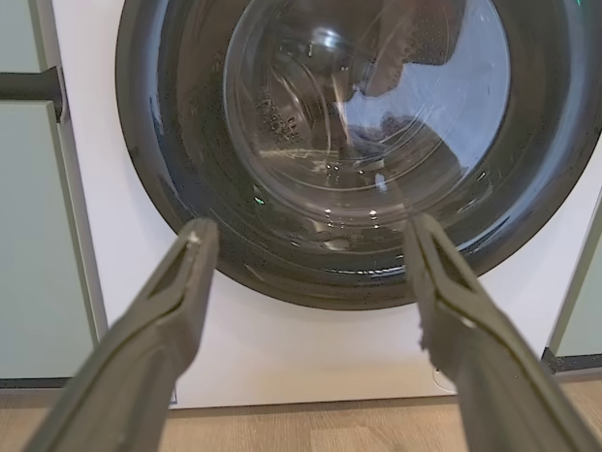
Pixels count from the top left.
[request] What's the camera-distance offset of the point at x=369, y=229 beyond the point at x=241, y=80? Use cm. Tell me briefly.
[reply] About 7.8cm.
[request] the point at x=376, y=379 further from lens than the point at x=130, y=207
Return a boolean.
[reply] true
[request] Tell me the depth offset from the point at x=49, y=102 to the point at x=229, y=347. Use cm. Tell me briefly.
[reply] 17.7cm more distance.
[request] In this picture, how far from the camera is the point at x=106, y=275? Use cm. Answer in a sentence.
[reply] I'd estimate 57.2cm.
